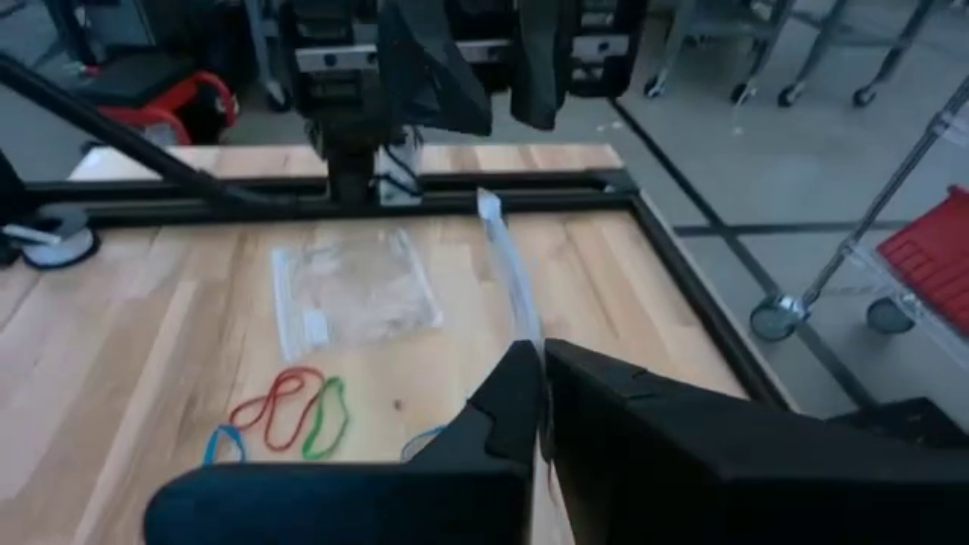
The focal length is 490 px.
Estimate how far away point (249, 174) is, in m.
0.655
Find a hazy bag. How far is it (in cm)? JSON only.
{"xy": [355, 300], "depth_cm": 50.5}
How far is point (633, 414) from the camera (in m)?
0.061
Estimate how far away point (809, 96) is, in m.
3.213
